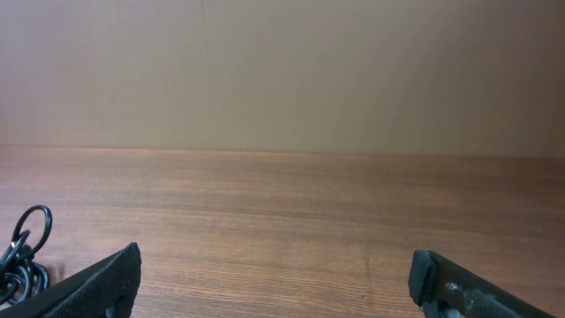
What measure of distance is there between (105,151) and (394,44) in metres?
0.66

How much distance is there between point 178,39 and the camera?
564 mm

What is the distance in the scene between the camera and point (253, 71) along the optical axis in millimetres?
573

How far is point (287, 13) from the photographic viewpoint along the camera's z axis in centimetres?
52.2

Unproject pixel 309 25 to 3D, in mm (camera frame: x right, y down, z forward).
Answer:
(54, -245, 525)

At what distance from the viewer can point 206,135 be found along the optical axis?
64.5 cm

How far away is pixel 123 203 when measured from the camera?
468mm

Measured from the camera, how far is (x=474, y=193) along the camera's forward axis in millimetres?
467

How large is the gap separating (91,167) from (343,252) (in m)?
0.54

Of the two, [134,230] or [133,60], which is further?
[133,60]

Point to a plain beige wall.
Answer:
[282, 71]

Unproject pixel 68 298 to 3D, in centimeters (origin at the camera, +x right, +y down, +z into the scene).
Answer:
(-4.7, 3.1, 6.3)

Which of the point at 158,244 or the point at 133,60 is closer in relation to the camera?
the point at 158,244

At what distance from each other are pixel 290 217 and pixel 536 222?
34.7 cm

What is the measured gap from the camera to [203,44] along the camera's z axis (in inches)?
22.11

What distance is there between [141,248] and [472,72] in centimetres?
62.6

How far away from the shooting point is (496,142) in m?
0.58

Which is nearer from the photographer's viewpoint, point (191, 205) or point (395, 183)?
point (191, 205)

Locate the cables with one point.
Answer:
(25, 243)
